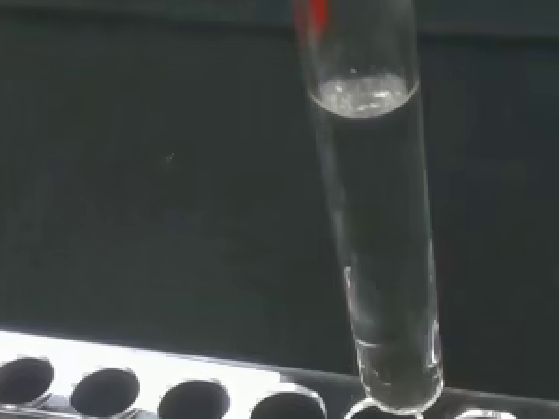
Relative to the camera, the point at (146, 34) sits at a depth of 21 inches.
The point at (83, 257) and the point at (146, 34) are 6 inches apart.
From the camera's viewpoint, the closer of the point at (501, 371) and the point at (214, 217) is the point at (501, 371).
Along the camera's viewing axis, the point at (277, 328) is 15 inches out.
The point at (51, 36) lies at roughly 21 inches from the camera.
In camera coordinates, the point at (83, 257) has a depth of 17 inches.
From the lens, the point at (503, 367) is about 15 inches away.
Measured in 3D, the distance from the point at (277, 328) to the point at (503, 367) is 3 inches.
